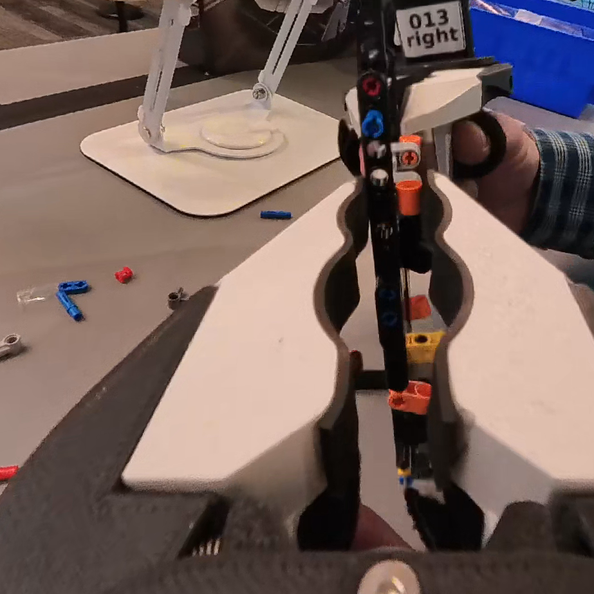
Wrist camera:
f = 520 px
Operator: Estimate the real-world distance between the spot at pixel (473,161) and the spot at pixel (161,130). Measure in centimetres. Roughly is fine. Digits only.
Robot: 30
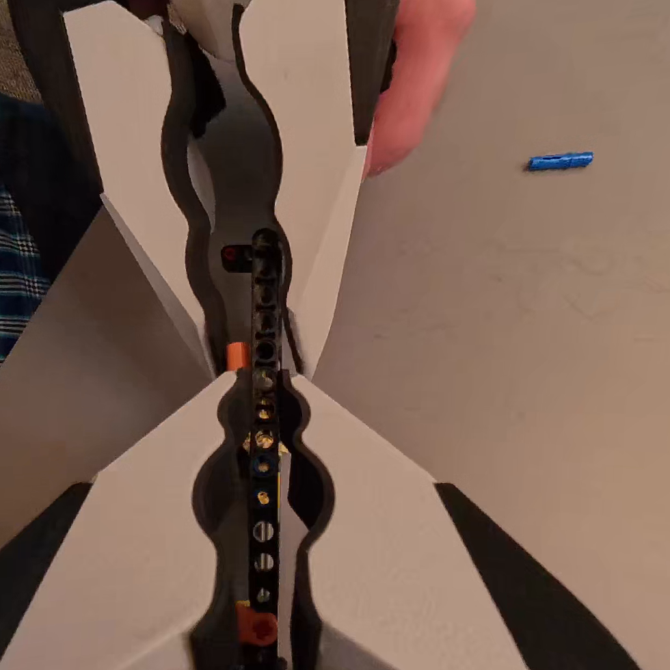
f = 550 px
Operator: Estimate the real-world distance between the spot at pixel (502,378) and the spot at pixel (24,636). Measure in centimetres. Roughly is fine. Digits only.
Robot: 19
